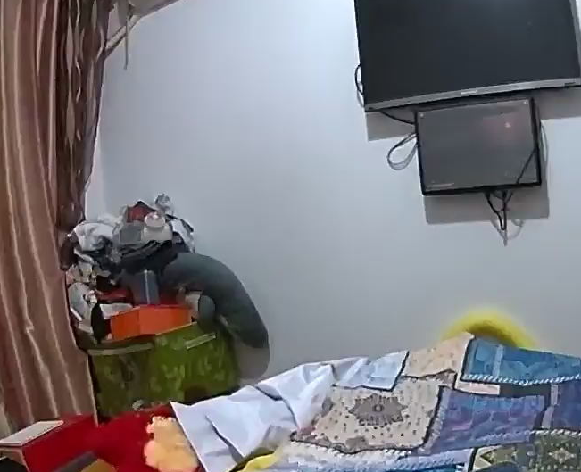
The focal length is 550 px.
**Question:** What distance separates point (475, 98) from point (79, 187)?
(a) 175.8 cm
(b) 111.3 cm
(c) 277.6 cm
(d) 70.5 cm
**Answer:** (a) 175.8 cm

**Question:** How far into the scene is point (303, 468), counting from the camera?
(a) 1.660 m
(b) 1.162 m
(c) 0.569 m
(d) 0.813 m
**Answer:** (d) 0.813 m

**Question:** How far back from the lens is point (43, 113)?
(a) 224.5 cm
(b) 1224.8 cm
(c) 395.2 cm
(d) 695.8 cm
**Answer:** (a) 224.5 cm

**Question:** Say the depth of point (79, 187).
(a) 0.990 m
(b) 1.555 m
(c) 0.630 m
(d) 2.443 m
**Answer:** (d) 2.443 m

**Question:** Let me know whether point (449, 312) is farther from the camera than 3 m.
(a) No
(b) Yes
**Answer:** (a) No

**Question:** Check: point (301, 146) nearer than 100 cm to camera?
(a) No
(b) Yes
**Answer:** (a) No

